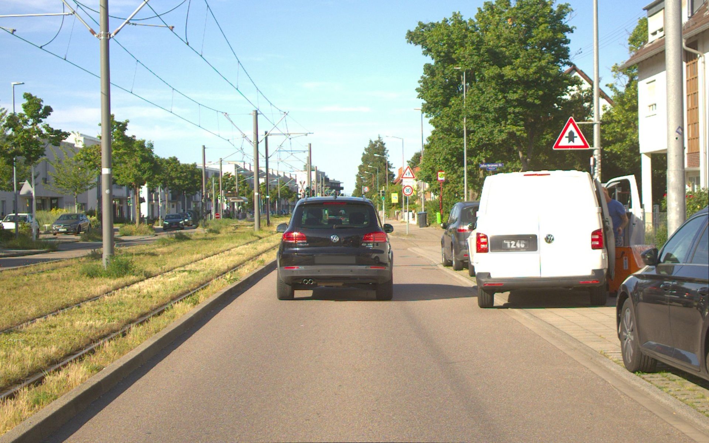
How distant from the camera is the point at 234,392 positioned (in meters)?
10.3

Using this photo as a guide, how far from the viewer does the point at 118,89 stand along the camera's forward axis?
2788cm

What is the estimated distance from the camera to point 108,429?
847 cm

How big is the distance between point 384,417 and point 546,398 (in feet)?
4.91

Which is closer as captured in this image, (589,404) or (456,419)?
(456,419)

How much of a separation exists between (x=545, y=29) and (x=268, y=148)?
62.0 ft

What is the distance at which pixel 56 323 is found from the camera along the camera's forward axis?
16.2 metres

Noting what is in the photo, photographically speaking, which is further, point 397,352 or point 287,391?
point 397,352

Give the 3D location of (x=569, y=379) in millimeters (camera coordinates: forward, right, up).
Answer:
(10874, 1873, -1387)

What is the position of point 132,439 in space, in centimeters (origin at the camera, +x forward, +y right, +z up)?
(821, -143, -143)

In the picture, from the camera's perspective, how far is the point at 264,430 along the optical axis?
8401mm

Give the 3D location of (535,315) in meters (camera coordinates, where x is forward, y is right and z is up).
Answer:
(17.19, 2.49, -1.33)

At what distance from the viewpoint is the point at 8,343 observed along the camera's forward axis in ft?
45.1

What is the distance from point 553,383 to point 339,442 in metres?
3.15

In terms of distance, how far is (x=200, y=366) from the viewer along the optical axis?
1202 centimetres

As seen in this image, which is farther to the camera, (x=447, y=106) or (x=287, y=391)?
(x=447, y=106)

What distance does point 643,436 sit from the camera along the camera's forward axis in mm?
8250

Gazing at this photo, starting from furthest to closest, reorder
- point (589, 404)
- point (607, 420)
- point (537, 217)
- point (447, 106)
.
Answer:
point (447, 106) > point (537, 217) > point (589, 404) > point (607, 420)

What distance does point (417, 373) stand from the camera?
11.4 meters

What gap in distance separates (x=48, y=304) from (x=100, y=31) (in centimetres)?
1065

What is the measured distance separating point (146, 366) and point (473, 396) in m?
3.39

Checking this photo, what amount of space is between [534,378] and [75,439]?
434 cm

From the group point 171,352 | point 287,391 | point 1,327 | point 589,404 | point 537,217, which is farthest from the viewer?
point 537,217
